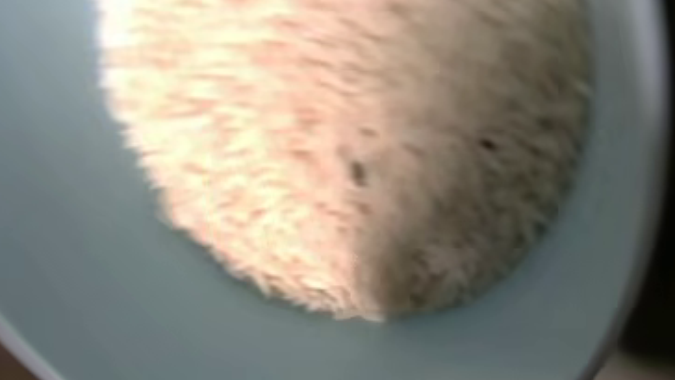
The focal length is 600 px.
farther from viewpoint the surface at x=564, y=101 vs the surface at x=303, y=102: the surface at x=303, y=102
measured distance the surface at x=334, y=54 to the surface at x=303, y=102: 1.2 centimeters
the surface at x=334, y=54 camera range: 12.5 centimeters
lens-to-surface at x=433, y=136 distance: 11.8 centimeters
distance from camera to the surface at x=366, y=45: 12.3 centimeters
